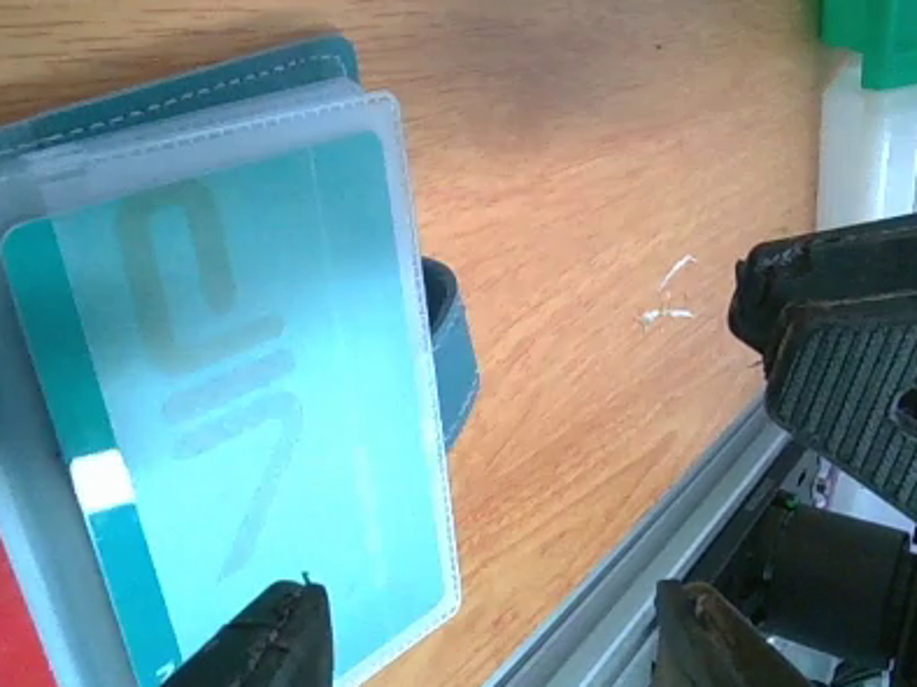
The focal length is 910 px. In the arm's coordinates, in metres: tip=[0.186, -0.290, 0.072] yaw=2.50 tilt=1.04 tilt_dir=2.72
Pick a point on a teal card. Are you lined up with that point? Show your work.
Teal card: pixel (250, 390)
Where the gripper would land if it went straight down: (168, 510)
Error right in the image: about 0.013 m
Error up in the image: about 0.013 m
Image right, in the arm's axes = (cos(yaw), sin(yaw)) = (cos(2.50), sin(2.50)) = (-0.801, 0.598)
Image up, in the arm's axes = (-sin(yaw), cos(yaw)) = (-0.598, -0.801)
Move = error right * image right + error up * image up = 0.013 * (-0.801, 0.598) + 0.013 * (-0.598, -0.801) = (-0.018, -0.003) m
New position = tip + move = (0.186, -0.290) + (-0.018, -0.003) = (0.168, -0.293) m
Distance to move = sqrt((-0.018)^2 + (-0.003)^2) = 0.018 m
Lined up (within 0.02 m)? 0.018 < 0.02, so yes
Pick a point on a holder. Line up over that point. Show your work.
Holder: pixel (101, 143)
Where the gripper would land if it went straight down: (168, 510)
Error right in the image: about -0.003 m
Error up in the image: about 0.048 m
Image right, in the arm's axes = (cos(yaw), sin(yaw)) = (cos(2.50), sin(2.50)) = (-0.801, 0.598)
Image up, in the arm's axes = (-sin(yaw), cos(yaw)) = (-0.598, -0.801)
Move = error right * image right + error up * image up = -0.003 * (-0.801, 0.598) + 0.048 * (-0.598, -0.801) = (-0.026, -0.040) m
New position = tip + move = (0.186, -0.290) + (-0.026, -0.040) = (0.160, -0.330) m
Distance to move = sqrt((-0.026)^2 + (-0.040)^2) = 0.048 m
Lined up before moving (within 0.02 m)? 0.048 >= 0.02, so no
